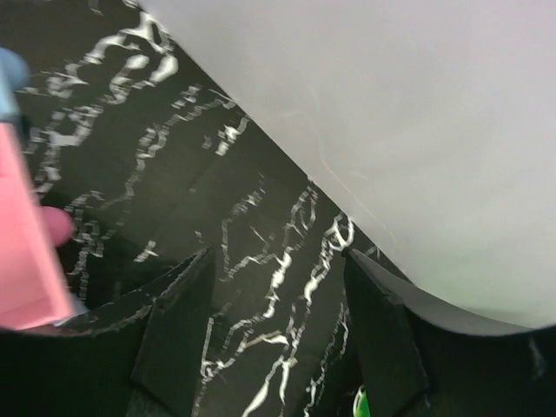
far object the surface at (47, 75) vs the surface at (254, 392): surface at (254, 392)
measured depth of the surface at (46, 181) (millimetres): 189
the surface at (213, 305) distance to camera (millimetres): 235
which nearer the surface at (413, 243) or the surface at (299, 74): surface at (299, 74)
lens-to-surface at (367, 319) distance (millimetres): 110
